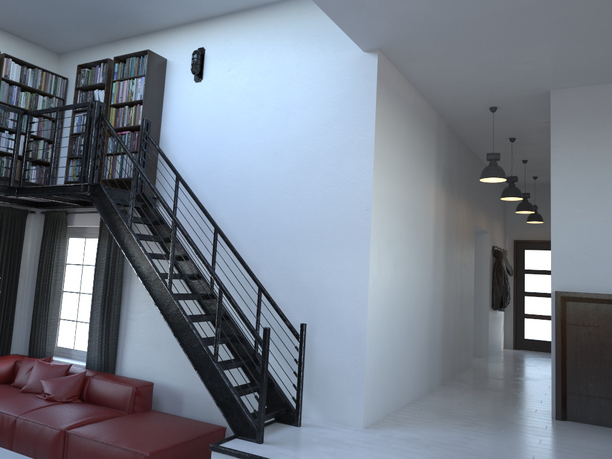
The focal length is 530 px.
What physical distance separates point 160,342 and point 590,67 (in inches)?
199

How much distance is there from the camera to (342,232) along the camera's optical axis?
4.73m

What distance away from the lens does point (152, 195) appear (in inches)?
232

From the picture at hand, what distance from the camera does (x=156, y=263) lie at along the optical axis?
5765 mm

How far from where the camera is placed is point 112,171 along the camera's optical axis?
592 centimetres

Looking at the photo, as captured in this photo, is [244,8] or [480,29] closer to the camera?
[480,29]

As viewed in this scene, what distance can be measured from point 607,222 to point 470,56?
211 cm

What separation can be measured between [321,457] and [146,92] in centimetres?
414

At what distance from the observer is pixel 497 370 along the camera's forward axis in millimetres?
7852

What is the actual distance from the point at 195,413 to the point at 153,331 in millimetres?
992

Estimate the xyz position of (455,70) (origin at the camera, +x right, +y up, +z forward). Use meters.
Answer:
(1.46, 1.35, 5.20)

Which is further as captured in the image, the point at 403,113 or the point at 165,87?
the point at 165,87

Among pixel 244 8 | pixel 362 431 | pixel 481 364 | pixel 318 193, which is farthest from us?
pixel 481 364

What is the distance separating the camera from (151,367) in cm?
560

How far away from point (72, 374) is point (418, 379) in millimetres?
3705

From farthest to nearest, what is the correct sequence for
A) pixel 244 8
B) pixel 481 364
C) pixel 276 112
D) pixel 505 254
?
pixel 505 254 → pixel 481 364 → pixel 244 8 → pixel 276 112

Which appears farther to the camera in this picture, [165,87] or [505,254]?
[505,254]

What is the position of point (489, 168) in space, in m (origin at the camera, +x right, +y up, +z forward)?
(2.09, 0.45, 6.04)

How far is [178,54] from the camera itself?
19.8 feet

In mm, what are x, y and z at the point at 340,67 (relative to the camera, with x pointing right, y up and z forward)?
(323, 1324, 4973)

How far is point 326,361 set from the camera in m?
4.64

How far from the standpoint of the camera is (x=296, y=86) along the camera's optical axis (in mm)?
5185

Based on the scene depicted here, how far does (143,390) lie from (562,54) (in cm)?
506
